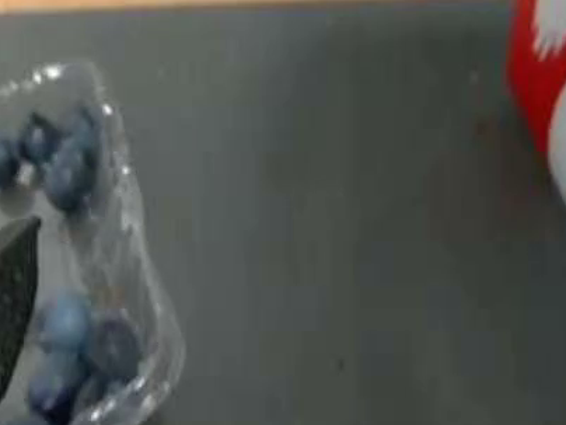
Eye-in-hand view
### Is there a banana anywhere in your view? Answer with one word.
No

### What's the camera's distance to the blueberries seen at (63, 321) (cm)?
That's 22.1 cm.

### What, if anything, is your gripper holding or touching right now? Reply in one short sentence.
The gripper doesn't appear to be holding anything.

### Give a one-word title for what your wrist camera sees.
Blueberries

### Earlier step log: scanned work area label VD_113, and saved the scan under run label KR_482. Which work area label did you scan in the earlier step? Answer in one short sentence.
The work area label scanned was VD_113.

